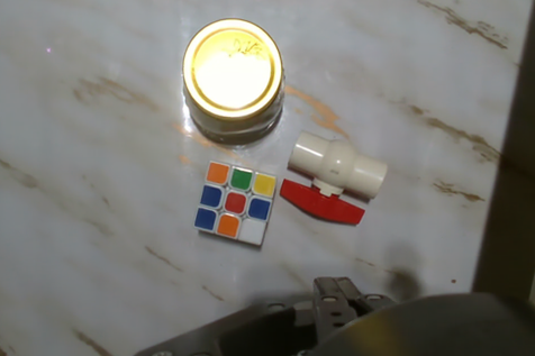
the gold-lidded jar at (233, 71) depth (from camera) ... 35.9 cm
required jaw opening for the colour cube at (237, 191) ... 5.4 cm
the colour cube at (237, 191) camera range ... 38.7 cm
